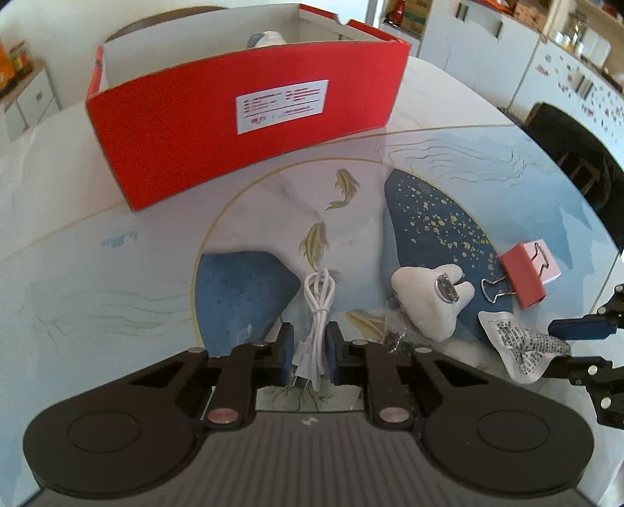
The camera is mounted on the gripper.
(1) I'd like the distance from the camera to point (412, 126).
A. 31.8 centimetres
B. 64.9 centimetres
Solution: A. 31.8 centimetres
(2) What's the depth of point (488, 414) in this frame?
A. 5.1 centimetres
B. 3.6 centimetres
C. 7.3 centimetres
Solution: A. 5.1 centimetres
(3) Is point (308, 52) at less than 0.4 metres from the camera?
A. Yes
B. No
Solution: A. Yes
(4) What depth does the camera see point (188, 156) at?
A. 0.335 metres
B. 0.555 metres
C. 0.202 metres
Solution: C. 0.202 metres
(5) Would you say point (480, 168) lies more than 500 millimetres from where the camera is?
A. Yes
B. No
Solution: B. No
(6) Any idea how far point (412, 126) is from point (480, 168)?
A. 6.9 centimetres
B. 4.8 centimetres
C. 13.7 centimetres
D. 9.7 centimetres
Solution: D. 9.7 centimetres
